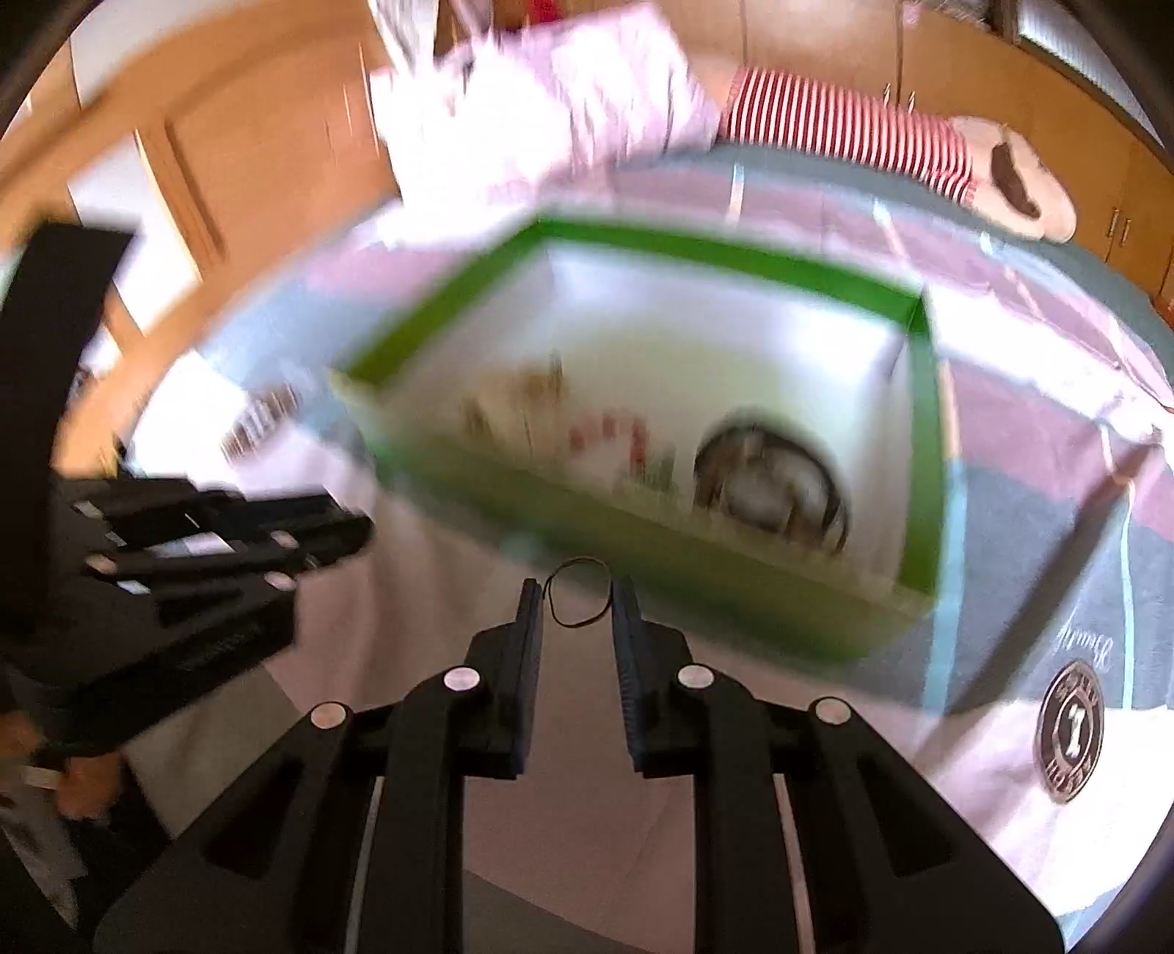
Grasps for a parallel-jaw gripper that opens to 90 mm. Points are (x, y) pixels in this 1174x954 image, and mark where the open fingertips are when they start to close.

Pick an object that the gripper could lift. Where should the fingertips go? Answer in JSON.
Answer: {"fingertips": [[487, 536], [545, 453]]}

